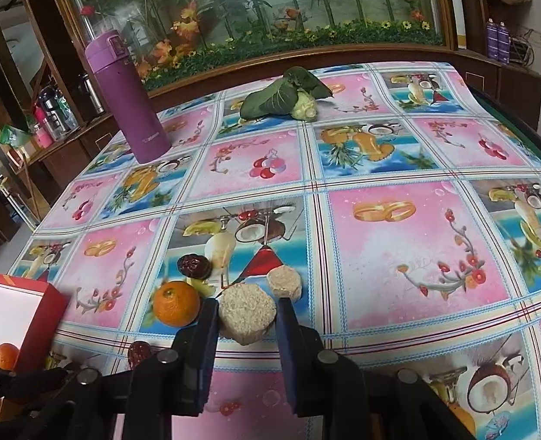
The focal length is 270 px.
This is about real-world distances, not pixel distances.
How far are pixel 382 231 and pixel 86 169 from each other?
54.3 cm

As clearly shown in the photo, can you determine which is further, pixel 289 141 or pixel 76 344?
pixel 289 141

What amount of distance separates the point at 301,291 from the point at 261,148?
0.214 meters

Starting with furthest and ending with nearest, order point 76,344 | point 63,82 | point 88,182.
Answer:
point 63,82
point 88,182
point 76,344

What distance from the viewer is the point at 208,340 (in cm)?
8.3

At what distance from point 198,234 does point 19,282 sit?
236mm

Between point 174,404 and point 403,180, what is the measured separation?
24.3cm

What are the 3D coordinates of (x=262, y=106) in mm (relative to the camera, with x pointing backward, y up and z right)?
(-383, 174, -9)

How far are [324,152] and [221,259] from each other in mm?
168

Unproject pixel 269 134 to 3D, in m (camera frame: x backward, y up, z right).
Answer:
(-0.354, 0.117, 0.001)

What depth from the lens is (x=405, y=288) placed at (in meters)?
0.151

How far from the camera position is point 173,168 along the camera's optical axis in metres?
0.351

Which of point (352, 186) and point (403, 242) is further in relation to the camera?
point (352, 186)

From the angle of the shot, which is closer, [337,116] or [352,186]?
[352,186]

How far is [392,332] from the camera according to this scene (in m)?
0.133

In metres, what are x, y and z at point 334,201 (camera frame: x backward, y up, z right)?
(-0.223, 0.016, 0.054)

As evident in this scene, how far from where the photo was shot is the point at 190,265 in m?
0.185

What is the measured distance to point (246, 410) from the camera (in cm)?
11.6

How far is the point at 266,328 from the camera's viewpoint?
4.38 inches

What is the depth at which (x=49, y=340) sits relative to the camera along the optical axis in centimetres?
16.6

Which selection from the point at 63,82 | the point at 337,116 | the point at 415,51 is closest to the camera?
the point at 337,116

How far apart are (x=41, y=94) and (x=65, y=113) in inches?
11.03

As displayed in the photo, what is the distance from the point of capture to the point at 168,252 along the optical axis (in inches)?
8.79
